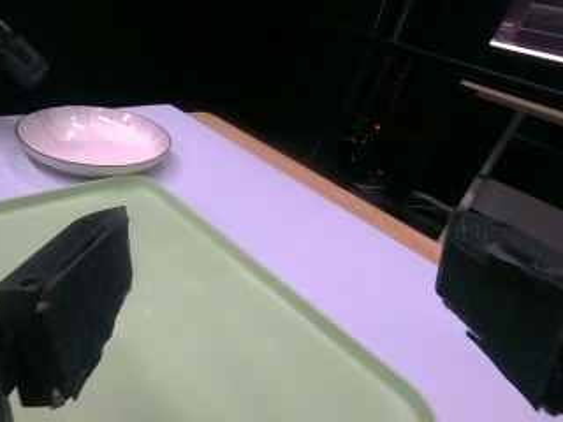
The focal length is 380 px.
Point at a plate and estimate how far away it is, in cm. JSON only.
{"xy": [92, 141], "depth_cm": 51.9}
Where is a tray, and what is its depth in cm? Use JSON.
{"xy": [224, 352], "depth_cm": 27.8}
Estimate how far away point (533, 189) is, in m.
1.677
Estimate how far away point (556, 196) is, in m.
1.634
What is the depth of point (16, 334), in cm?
6.4
